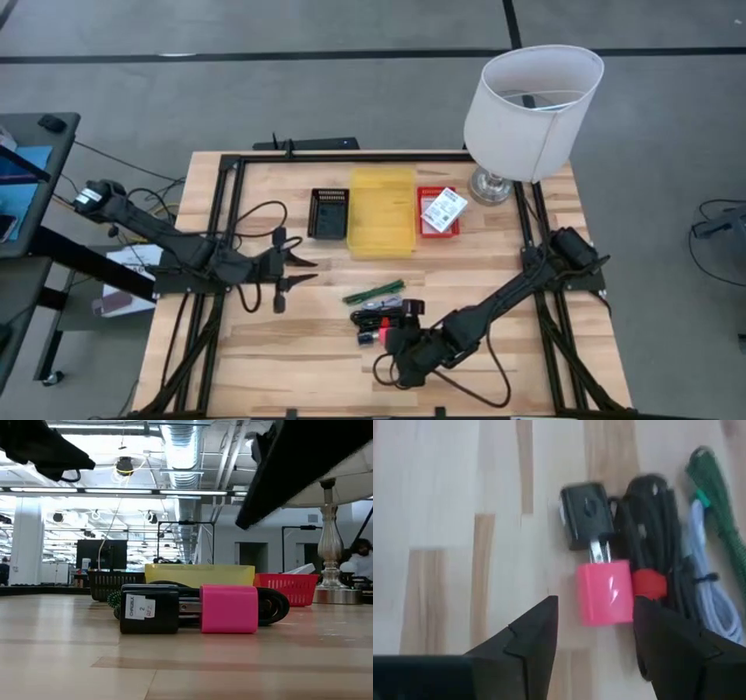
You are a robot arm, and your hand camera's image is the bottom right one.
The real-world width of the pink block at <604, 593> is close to 34 millimetres.
